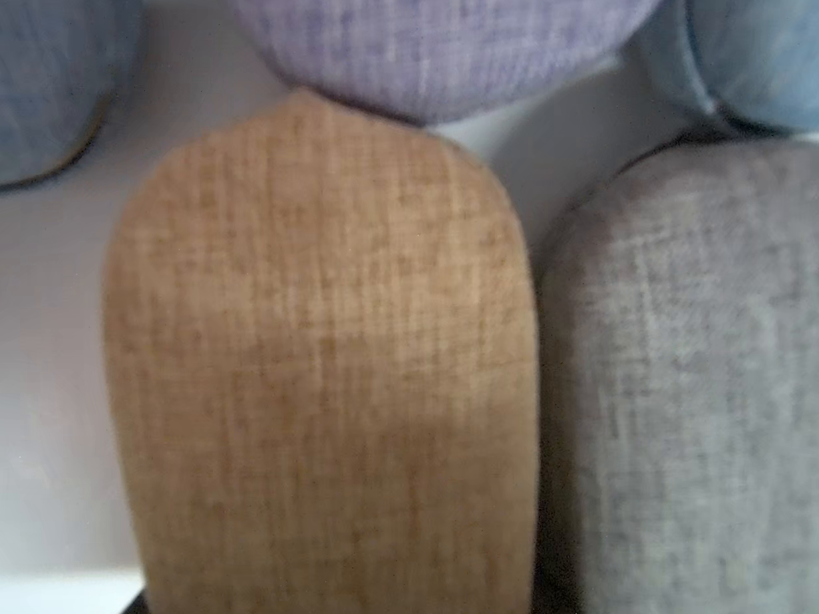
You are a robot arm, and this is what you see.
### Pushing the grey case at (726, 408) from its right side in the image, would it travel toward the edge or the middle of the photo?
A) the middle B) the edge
A) the middle

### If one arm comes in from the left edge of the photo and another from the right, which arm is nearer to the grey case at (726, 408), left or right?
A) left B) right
B) right

